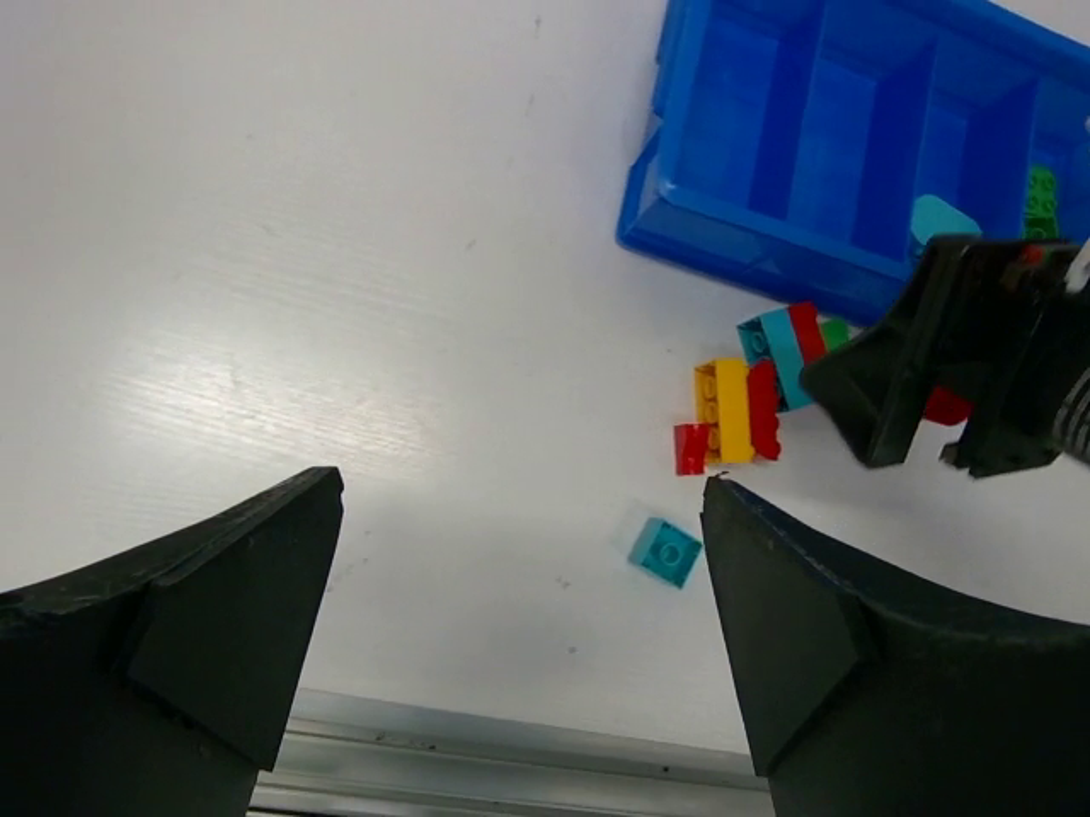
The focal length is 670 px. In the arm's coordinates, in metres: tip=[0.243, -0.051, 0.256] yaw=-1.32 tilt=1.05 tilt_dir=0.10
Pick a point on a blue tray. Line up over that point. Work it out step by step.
Blue tray: pixel (780, 152)
Spot straight below the gripper: (430, 502)
Offset right in the picture ≈ 0.213 m
Offset up in the picture ≈ 0.226 m
Picture right, in the arm's axes = (cos(yaw), sin(yaw)) = (cos(-1.32), sin(-1.32)) = (0.248, -0.969)
Picture up, in the arm's axes = (-sin(yaw), cos(yaw)) = (0.969, 0.248)
Move = offset right × picture right + offset up × picture up = 0.213 × (0.248, -0.969) + 0.226 × (0.969, 0.248) = (0.272, -0.150) m
Target = tip + move = (0.243, -0.051) + (0.272, -0.150) = (0.515, -0.201) m
Length of the move = √(0.272² + (-0.150)²) = 0.311 m
Lined up before the move (within 0.02 m)? 0.311 ≥ 0.02, so no
